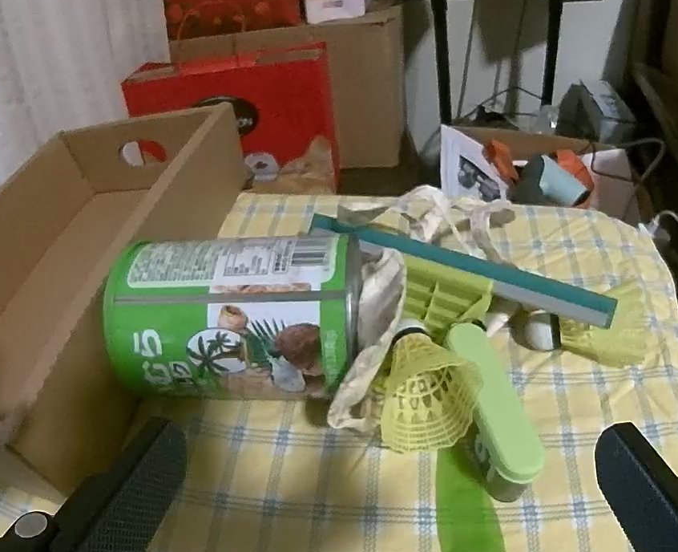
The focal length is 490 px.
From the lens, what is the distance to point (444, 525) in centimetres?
23.8

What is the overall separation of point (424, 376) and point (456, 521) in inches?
3.41

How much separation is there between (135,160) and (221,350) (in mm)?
358

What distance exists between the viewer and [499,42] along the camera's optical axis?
1002 mm

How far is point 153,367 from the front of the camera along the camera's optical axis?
26.9 centimetres

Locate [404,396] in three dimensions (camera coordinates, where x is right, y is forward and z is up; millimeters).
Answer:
(37, 278, -70)

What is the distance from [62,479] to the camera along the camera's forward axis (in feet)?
0.757

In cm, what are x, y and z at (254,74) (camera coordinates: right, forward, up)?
(-12.5, 65.4, 28.5)

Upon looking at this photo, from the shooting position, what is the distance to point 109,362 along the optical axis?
0.934ft

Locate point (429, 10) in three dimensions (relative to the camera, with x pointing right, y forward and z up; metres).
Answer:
(0.192, 0.984, 0.600)

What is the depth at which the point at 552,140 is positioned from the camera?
2.577 feet

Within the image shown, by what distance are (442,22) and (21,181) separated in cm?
74.7

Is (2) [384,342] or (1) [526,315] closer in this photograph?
(2) [384,342]

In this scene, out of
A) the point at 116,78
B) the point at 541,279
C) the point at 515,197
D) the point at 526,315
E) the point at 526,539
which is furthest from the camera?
the point at 515,197

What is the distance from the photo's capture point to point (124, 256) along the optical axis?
0.291 metres

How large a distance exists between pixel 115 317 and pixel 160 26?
626 mm

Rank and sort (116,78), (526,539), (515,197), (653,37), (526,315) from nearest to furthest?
1. (526,539)
2. (526,315)
3. (116,78)
4. (515,197)
5. (653,37)

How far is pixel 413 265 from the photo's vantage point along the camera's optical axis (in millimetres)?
336

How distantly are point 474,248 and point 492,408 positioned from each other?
187 millimetres

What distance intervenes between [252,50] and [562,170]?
0.531 meters

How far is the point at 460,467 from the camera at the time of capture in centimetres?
26.3

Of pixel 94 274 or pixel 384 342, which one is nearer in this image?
pixel 384 342

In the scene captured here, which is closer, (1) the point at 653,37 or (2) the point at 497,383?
(2) the point at 497,383
